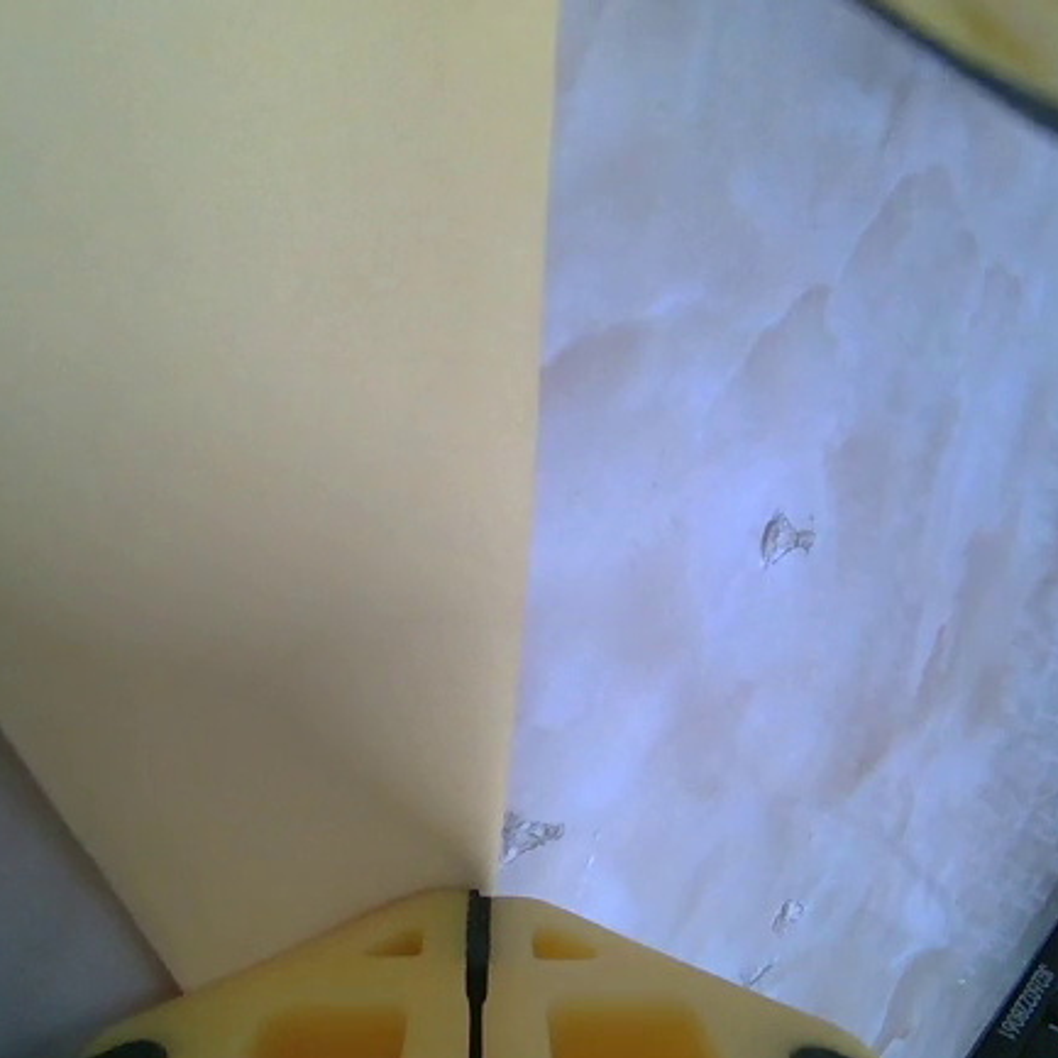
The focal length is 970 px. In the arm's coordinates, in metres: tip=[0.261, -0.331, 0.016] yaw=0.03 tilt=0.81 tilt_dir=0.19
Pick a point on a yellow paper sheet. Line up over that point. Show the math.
Yellow paper sheet: at (147, 311)
Where the gripper would land: (459, 933)
Gap right in the image ≈ -0.027 m
Gap up in the image ≈ 0.061 m
Image right, in the arm's axes = (cos(yaw), sin(yaw)) = (cos(0.03), sin(0.03)) = (1.000, 0.030)
Image up, in the arm's axes = (-sin(yaw), cos(yaw)) = (-0.030, 1.000)
Move = gap right * image right + gap up * image up = -0.027 * (1.000, 0.030) + 0.061 * (-0.030, 1.000) = (-0.029, 0.060) m
New position = tip + move = (0.261, -0.331) + (-0.029, 0.060) = (0.232, -0.271) m
Length of the move = sqrt((-0.029)^2 + 0.060^2) = 0.067 m
Lined up before moving (within 0.02 m)? 0.067 >= 0.02, so no
